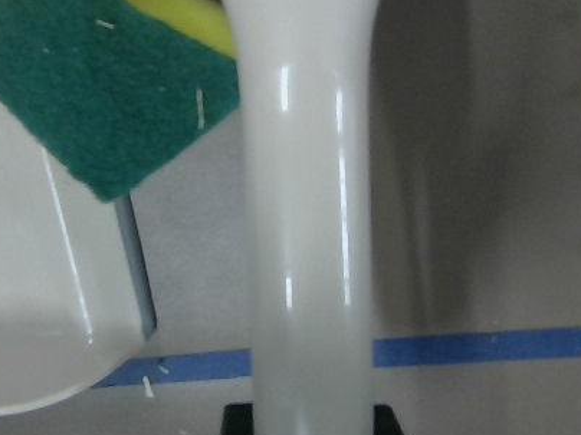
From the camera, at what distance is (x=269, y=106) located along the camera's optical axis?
0.117 metres

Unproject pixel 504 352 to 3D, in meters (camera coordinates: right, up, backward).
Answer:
(0.063, -0.040, -0.201)

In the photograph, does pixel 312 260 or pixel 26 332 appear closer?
pixel 312 260

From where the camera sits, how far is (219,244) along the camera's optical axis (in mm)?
203

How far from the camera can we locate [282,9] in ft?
0.370

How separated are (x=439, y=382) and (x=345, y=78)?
0.405 feet

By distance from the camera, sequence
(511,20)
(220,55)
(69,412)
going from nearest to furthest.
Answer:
(220,55), (511,20), (69,412)

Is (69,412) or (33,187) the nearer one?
(33,187)

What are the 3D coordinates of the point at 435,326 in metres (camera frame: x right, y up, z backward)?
(0.043, -0.032, -0.202)

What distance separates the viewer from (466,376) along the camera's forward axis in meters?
0.206

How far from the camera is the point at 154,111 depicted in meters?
0.151

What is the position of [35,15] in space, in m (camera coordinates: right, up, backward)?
(-0.057, 0.046, -0.146)

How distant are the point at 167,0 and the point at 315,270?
2.88 inches

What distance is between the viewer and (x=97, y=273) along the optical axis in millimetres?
206

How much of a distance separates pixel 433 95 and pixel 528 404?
0.323ft

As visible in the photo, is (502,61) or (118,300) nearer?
(502,61)

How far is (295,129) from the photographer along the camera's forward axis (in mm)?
116

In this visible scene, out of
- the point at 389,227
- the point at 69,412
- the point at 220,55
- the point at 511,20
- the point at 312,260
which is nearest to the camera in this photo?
the point at 312,260

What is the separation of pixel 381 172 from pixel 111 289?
9.1 centimetres

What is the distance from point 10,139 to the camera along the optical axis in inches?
7.72

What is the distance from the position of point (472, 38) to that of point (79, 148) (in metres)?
0.103

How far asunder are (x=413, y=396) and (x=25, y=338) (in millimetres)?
124

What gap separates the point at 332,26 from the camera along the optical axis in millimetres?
114
